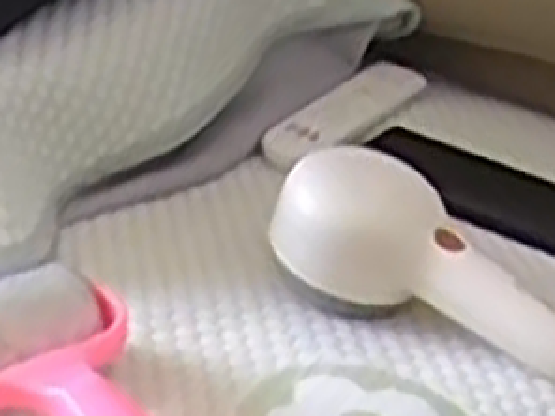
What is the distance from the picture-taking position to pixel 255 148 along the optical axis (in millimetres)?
883

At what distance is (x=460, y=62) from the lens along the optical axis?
1016mm

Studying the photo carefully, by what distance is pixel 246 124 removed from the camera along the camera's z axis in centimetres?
89.2

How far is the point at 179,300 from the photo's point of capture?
719 millimetres

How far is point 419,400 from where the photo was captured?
648 mm

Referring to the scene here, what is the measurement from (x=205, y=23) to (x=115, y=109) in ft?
0.327

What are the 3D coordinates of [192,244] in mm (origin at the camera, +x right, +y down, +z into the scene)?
(-44, 19, 778)

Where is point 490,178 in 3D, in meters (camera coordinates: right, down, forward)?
(0.124, -0.017, 0.855)

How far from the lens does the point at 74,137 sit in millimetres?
791

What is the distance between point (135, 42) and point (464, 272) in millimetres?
247

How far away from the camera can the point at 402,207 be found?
70.2 cm

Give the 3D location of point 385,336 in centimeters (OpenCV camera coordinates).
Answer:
(5.1, 6.1, 69.6)

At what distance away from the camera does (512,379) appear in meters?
0.670

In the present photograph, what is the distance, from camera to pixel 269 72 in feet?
3.045
